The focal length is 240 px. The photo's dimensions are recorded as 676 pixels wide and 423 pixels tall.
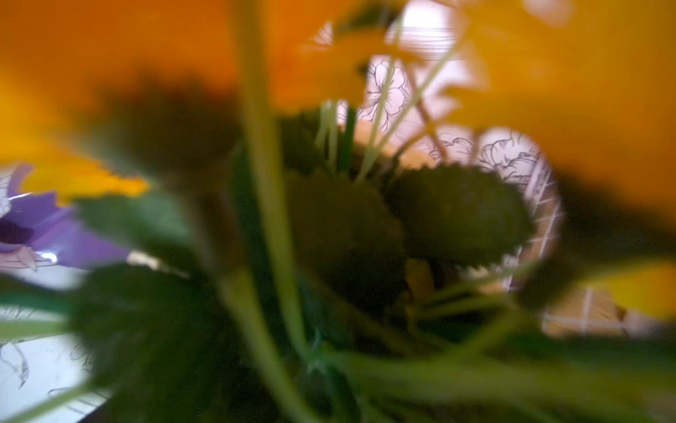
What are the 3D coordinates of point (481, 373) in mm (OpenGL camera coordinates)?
(35, -36, -54)

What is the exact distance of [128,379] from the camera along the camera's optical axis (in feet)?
0.207

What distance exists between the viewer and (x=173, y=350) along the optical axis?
68mm

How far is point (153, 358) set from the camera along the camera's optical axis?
0.217 ft

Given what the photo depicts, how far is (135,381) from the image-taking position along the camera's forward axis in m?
0.063

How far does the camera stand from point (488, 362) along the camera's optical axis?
5.6 cm

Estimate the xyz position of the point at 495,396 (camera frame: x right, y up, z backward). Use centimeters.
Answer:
(3.8, -4.0, -5.4)

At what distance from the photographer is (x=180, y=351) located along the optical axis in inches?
2.72

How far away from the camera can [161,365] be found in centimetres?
6.6

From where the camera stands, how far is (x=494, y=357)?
59 millimetres

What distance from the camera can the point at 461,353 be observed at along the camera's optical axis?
60 millimetres

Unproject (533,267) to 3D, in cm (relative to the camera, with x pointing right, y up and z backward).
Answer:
(6.3, -1.7, -7.2)
